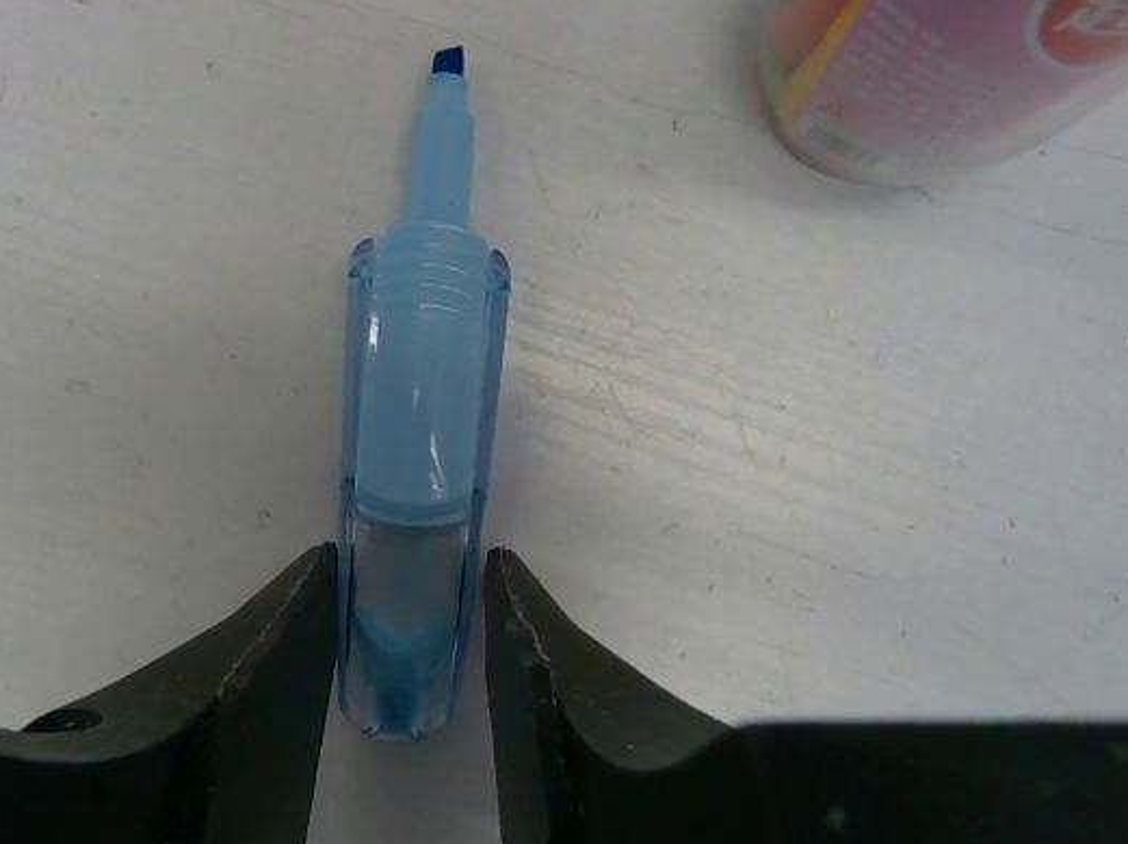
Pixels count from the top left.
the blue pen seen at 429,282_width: 2.6cm
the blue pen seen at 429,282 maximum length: 11.8cm
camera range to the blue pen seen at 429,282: 13.0cm
